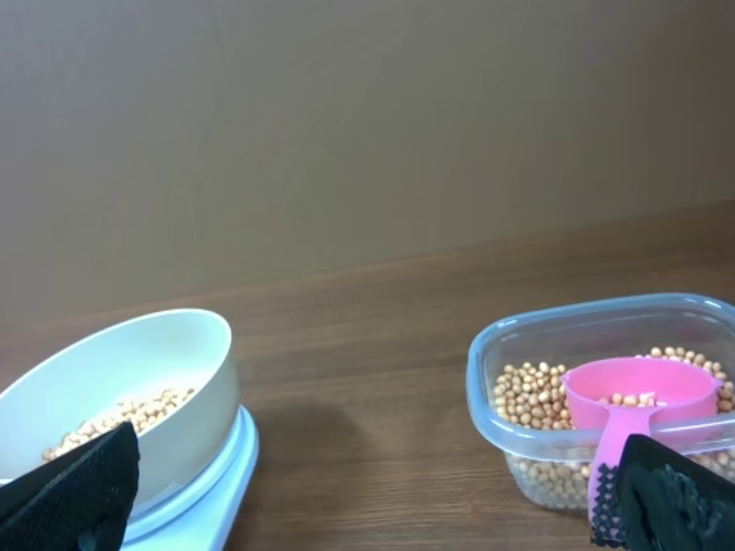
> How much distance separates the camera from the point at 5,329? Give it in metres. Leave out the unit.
0.762
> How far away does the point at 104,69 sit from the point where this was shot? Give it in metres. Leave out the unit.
0.575
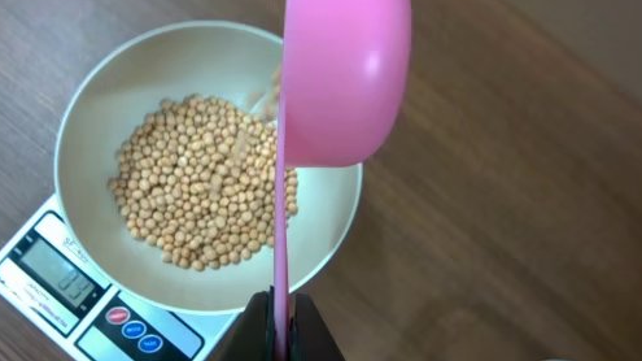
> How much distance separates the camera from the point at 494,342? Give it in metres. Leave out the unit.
0.352
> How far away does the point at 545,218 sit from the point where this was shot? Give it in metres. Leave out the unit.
0.391
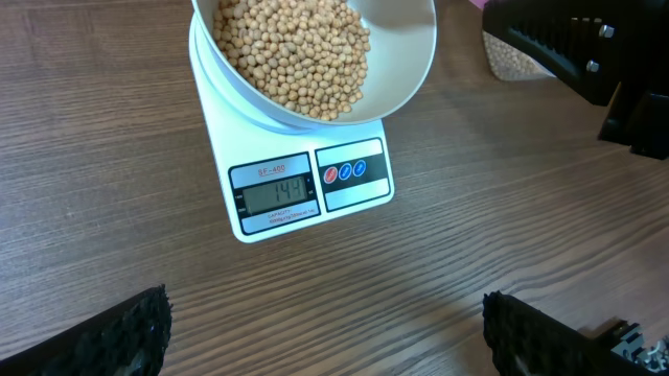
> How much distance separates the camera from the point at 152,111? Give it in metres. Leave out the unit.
0.264
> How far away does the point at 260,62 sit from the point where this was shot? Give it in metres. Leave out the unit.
0.235
